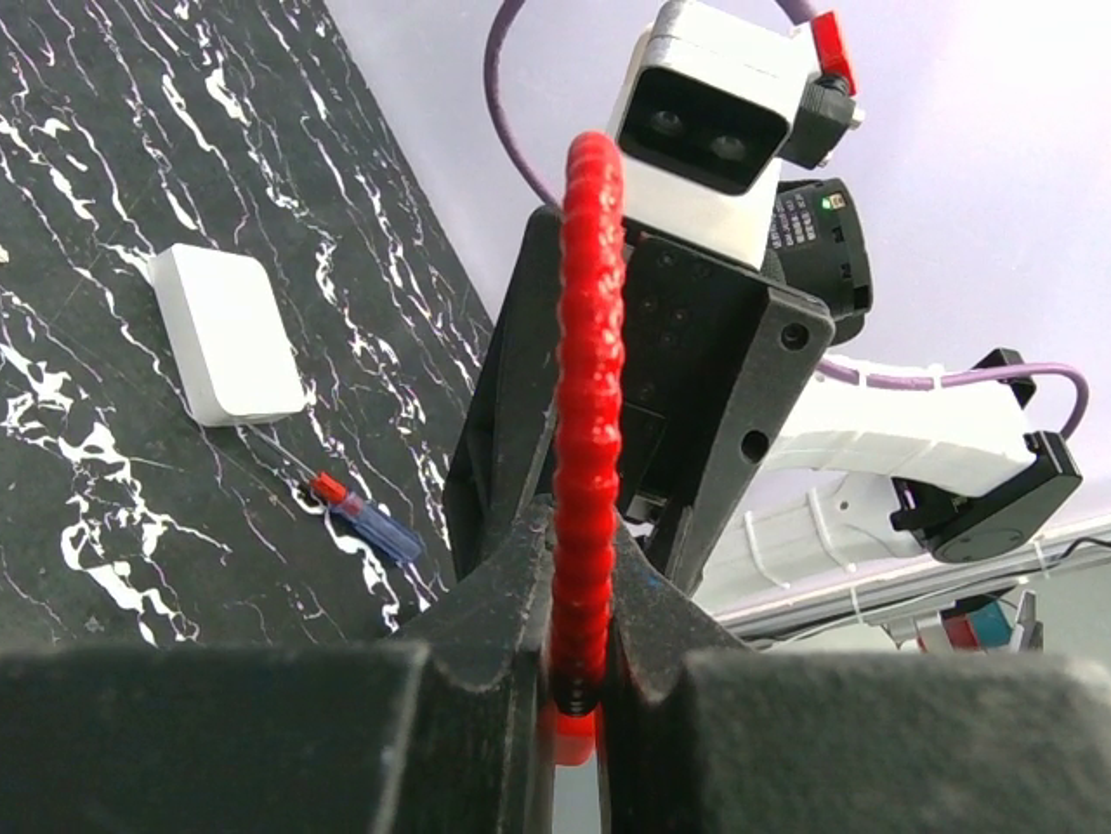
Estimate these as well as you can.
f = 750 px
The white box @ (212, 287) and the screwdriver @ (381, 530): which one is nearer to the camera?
The white box

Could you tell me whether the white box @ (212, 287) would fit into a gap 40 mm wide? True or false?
False

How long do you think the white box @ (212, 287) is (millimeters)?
~107 mm

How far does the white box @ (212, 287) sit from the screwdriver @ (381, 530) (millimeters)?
~190 mm

